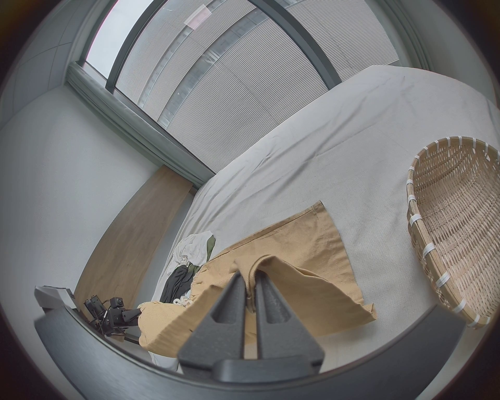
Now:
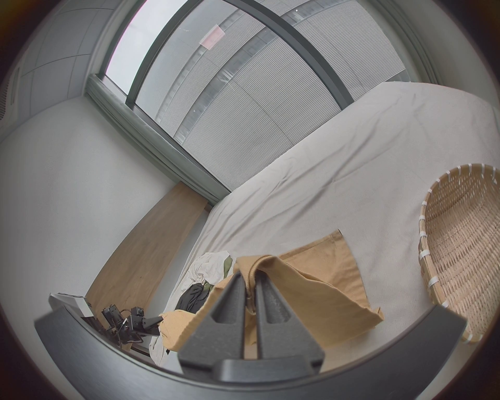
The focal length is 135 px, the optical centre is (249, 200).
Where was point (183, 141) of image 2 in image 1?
[167, 125]
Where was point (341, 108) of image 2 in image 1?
[328, 88]
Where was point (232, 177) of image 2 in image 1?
[217, 160]
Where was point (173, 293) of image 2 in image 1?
[160, 278]
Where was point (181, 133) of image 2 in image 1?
[165, 117]
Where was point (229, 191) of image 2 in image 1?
[213, 173]
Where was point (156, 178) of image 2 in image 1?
[138, 163]
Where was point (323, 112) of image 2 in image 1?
[310, 92]
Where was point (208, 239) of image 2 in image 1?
[192, 221]
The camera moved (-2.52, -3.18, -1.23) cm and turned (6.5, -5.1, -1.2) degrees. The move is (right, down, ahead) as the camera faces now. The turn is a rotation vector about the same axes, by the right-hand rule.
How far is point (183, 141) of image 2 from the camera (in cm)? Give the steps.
In image 1: (167, 125)
Lens distortion: too large to triangulate
Estimated depth: about 124.1 cm
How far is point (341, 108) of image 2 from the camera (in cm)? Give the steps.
In image 1: (328, 88)
Lens distortion: too large to triangulate
Estimated depth: about 82.3 cm
